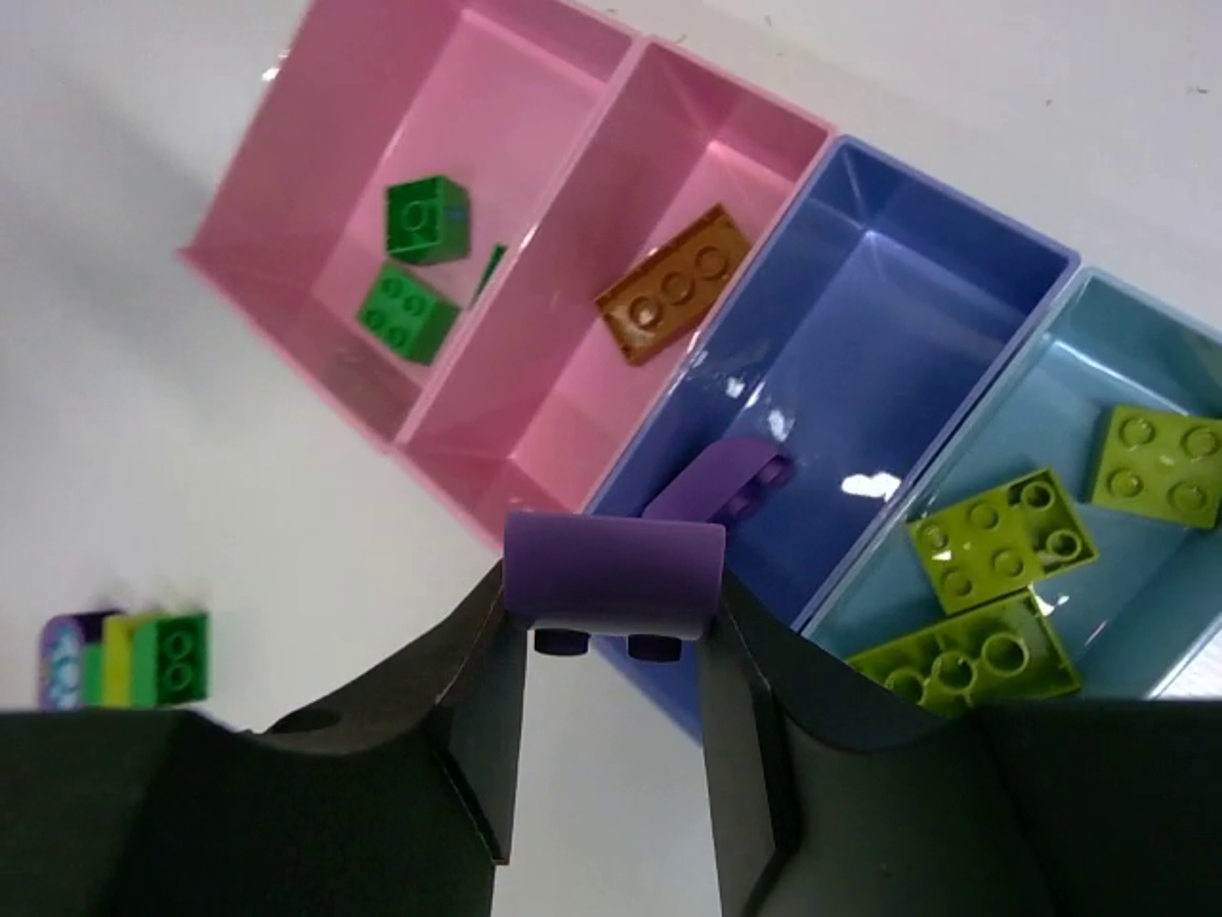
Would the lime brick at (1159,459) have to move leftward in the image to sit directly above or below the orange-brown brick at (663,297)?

yes

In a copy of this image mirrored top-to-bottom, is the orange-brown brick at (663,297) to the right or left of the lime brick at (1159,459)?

left

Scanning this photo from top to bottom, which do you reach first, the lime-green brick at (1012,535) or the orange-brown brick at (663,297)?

the orange-brown brick

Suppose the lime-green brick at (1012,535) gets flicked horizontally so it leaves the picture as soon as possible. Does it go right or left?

right

